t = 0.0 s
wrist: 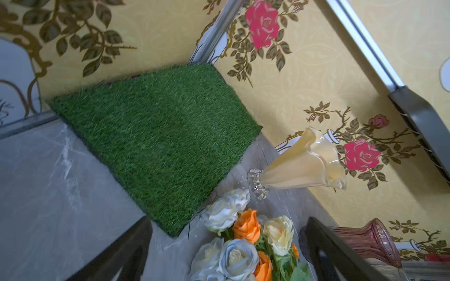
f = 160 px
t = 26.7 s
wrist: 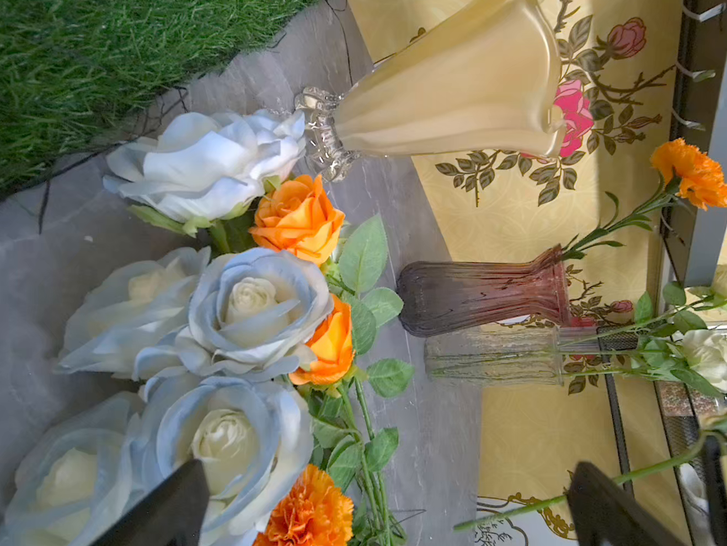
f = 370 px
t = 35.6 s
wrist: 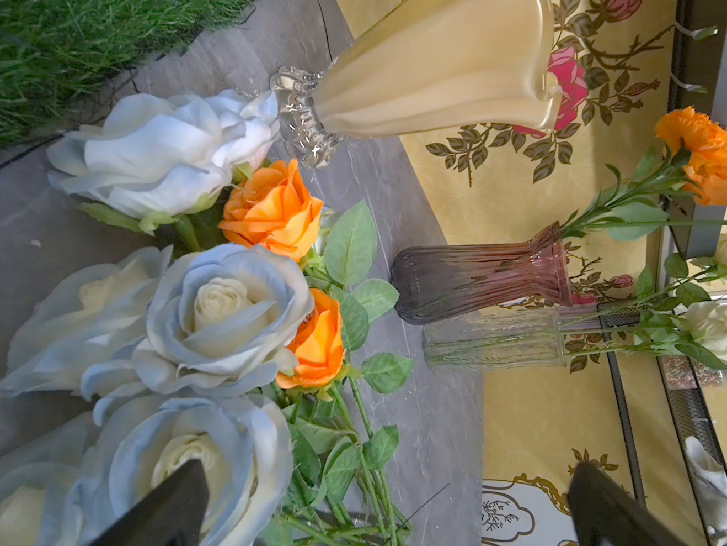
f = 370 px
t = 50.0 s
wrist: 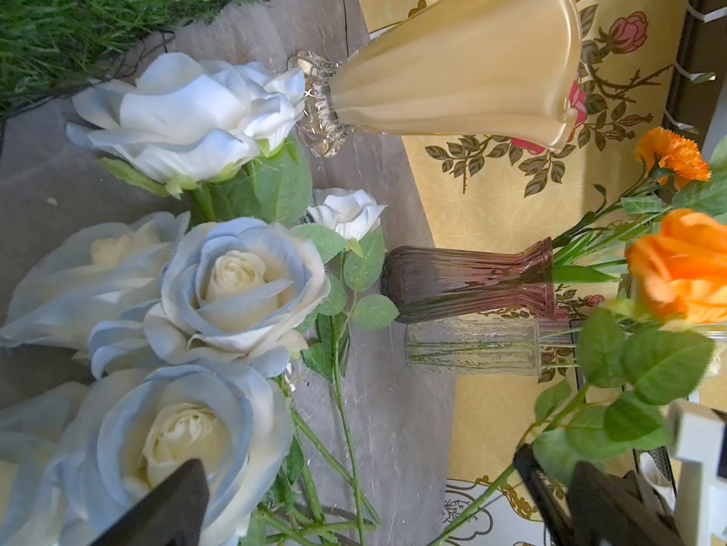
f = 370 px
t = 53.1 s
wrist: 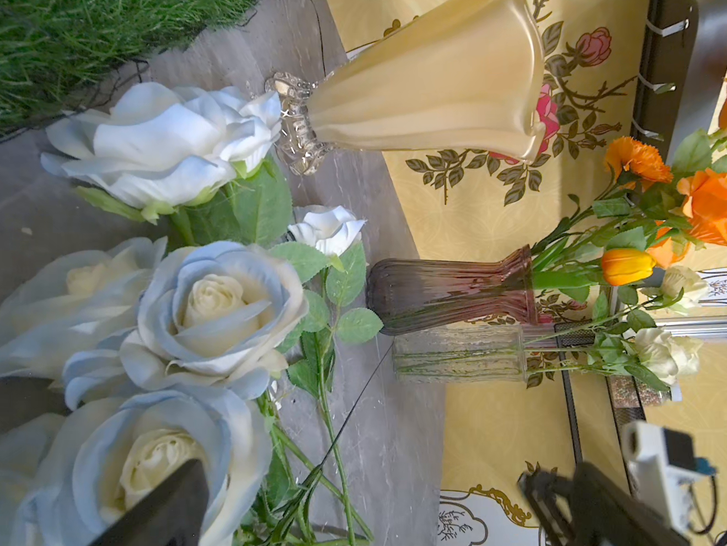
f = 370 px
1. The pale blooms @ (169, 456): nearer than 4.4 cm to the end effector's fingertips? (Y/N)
N
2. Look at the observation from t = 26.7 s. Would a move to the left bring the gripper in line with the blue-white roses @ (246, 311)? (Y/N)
Y
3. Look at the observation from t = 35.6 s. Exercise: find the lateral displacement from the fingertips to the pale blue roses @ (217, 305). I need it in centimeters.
7.4 cm left, roughly.
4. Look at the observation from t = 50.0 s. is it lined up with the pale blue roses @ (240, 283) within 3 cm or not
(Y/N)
N
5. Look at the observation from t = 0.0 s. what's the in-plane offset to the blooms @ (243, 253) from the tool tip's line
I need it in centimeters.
Move 3.2 cm right and 21.7 cm down.
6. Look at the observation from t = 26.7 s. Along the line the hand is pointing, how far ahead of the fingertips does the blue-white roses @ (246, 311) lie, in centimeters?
The blue-white roses @ (246, 311): 9.4 cm.
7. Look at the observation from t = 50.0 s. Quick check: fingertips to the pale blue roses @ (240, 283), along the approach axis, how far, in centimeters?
The pale blue roses @ (240, 283) is 8.4 cm ahead.
